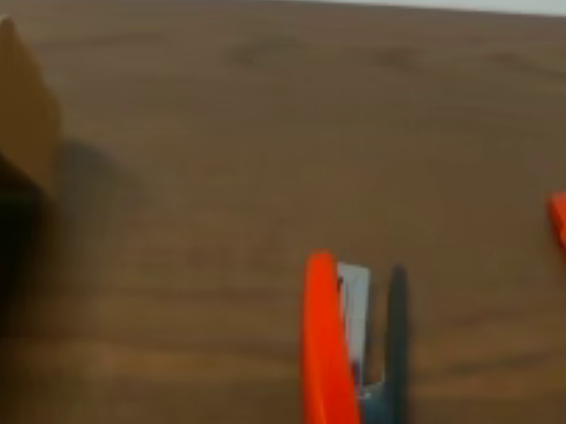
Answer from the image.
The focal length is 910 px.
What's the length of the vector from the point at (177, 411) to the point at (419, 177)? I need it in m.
0.183 m.
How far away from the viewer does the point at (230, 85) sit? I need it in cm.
50.6 cm.
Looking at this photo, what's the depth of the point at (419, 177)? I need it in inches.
17.4 in.
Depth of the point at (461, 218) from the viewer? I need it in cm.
41.9 cm.
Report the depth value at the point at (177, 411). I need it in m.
0.317 m.
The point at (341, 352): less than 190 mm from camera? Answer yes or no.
No.
